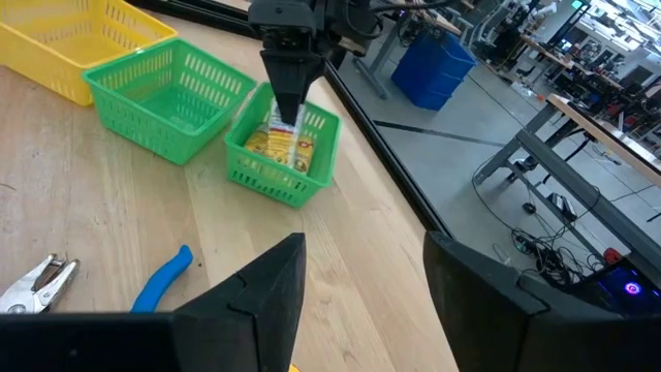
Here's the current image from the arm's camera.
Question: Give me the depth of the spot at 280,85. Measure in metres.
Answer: 0.342 metres.

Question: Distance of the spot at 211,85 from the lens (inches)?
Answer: 16.8 inches.

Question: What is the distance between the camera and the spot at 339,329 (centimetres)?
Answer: 30.0 centimetres.

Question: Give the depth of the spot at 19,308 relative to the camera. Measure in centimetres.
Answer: 19.9 centimetres.

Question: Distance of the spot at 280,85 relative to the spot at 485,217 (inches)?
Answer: 92.6 inches.

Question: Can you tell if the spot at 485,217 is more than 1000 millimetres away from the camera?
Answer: Yes.

